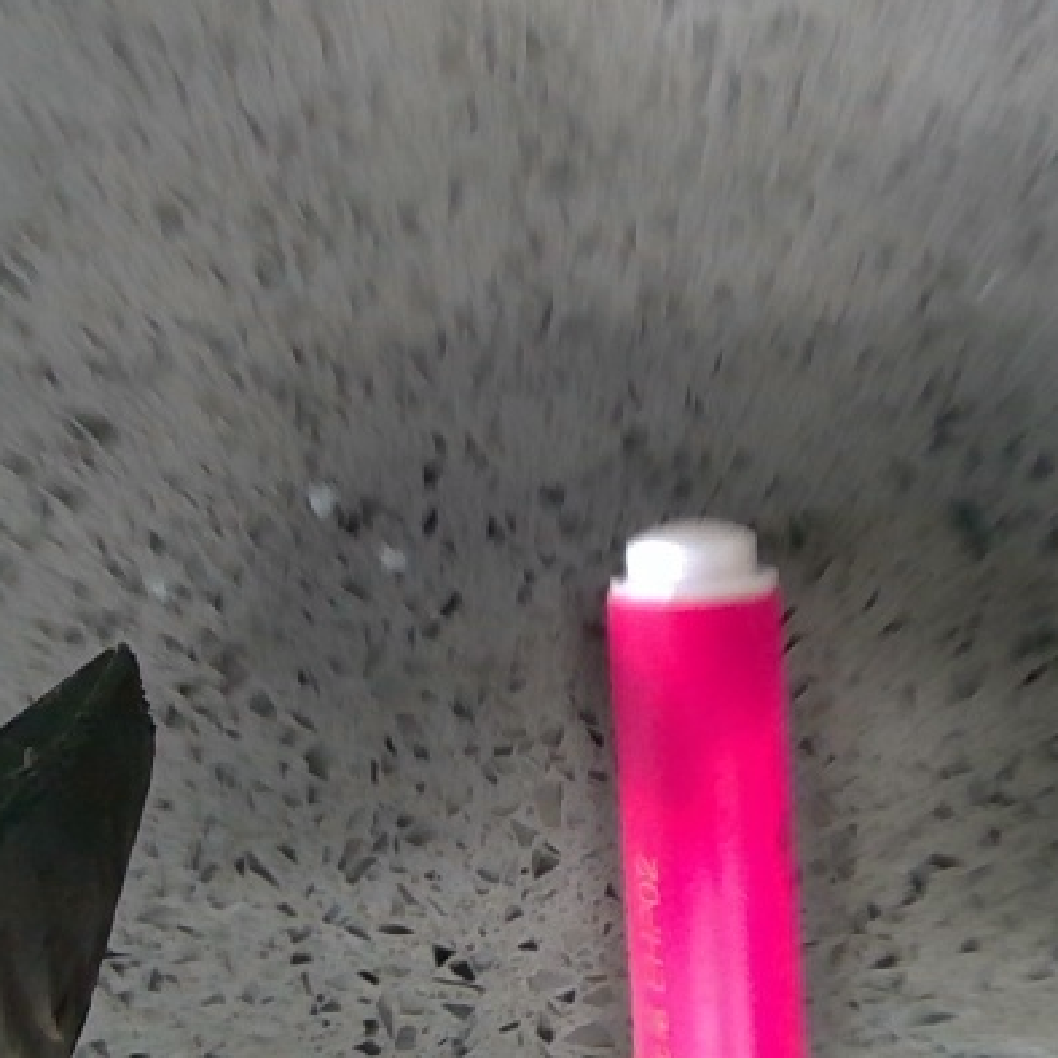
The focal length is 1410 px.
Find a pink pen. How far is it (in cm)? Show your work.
Position in the image: (704, 817)
Opposite edges: (619, 796), (790, 785)
Apparent span = sqrt((790 - 619)^2 + (796 - 785)^2) = 171 px
Real span ≈ 1.4 cm
Distance = focal length * real span / apparent span = 1410 * 1.4 / 171 = 11.5 cm
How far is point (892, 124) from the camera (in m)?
0.118
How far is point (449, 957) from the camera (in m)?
0.122
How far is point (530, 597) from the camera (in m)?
0.121
